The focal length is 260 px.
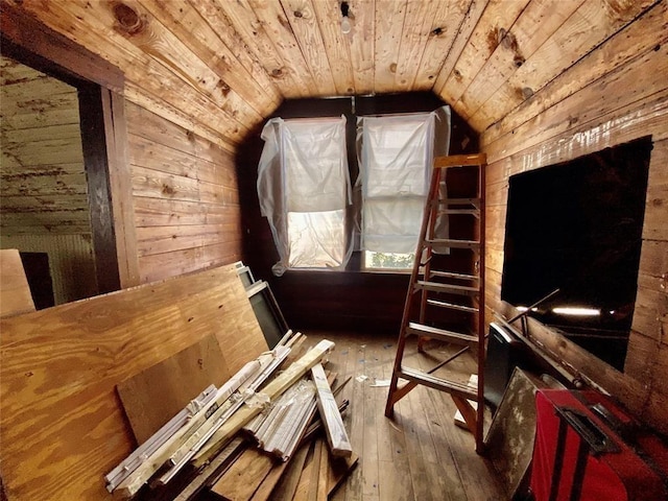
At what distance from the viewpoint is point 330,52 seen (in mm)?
1950

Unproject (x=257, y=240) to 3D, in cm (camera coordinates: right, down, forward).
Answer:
(-91, -12, 311)

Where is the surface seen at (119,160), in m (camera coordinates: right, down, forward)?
(-1.24, -0.52, 1.51)

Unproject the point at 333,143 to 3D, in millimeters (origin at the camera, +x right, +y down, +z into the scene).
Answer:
(-5, -1108, 2707)

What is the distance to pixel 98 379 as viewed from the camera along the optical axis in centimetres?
114

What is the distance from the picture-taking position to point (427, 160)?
2611 mm

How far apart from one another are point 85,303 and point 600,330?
241 centimetres

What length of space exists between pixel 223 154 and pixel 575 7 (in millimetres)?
2662

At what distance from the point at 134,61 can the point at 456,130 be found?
2.68m

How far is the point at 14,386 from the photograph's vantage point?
93 cm

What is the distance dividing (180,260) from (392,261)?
6.78 feet

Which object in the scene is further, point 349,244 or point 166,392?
point 349,244

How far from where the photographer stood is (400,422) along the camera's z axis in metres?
1.67

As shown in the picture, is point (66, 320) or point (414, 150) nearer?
point (66, 320)

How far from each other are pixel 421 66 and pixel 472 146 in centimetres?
100

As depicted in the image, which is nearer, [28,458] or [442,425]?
[28,458]

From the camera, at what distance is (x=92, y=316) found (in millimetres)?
1216

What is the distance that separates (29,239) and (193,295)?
6.51 feet

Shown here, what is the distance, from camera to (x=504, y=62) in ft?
5.33

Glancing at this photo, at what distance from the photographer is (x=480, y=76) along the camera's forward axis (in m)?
1.91

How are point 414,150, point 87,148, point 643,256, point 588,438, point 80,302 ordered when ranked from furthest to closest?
point 414,150 → point 87,148 → point 80,302 → point 643,256 → point 588,438

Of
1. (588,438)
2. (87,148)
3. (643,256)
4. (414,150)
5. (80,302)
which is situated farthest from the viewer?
(414,150)

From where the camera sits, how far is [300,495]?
3.82ft
